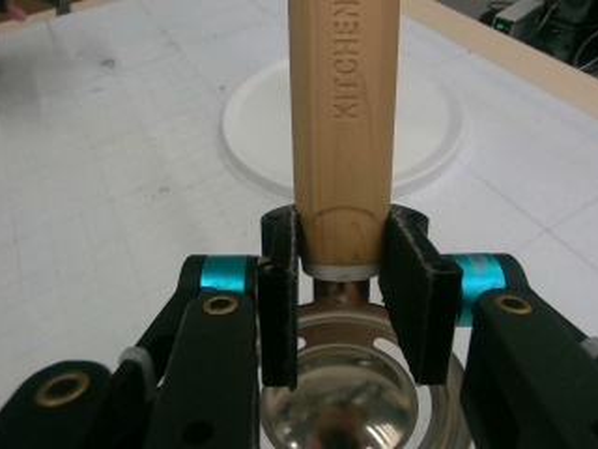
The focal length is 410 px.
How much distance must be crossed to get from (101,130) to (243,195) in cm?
17.4

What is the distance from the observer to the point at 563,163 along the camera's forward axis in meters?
0.309

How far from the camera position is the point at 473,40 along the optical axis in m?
0.451

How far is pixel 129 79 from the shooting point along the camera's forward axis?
0.437m

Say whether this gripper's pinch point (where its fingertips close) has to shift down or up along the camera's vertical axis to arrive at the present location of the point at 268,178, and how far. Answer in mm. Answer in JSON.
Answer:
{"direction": "up", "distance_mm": 41}

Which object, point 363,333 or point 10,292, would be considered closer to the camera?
point 363,333

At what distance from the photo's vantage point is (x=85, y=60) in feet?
1.556

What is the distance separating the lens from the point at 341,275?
0.102 meters

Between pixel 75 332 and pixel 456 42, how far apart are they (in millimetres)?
456

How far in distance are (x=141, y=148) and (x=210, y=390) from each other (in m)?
0.345

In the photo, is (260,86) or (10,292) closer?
(10,292)

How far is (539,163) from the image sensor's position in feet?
1.019

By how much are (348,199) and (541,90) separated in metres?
0.366

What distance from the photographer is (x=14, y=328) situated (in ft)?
0.828

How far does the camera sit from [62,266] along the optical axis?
0.921 feet

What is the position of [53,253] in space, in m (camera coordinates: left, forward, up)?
(0.176, 0.290, -0.021)

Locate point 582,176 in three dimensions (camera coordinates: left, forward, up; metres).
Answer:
(-0.210, 0.299, 0.035)

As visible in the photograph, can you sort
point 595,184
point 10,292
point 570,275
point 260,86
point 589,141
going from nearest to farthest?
point 570,275 < point 10,292 < point 595,184 < point 589,141 < point 260,86

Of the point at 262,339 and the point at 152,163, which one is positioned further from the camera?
the point at 152,163

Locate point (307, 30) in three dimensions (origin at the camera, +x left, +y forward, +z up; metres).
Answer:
(-0.002, 0.088, 0.042)

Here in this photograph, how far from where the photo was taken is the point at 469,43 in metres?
0.445

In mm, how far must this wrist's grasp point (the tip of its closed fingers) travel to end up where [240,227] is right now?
186

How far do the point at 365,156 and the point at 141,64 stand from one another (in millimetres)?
443

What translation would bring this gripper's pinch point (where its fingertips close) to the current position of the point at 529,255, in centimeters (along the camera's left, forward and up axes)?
(-13.9, 14.6, -1.3)

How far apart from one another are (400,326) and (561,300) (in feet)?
0.656

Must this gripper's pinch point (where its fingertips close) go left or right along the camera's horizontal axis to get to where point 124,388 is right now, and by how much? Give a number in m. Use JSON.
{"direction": "left", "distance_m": 0.033}

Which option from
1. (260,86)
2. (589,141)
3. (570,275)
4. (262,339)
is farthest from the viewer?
(260,86)
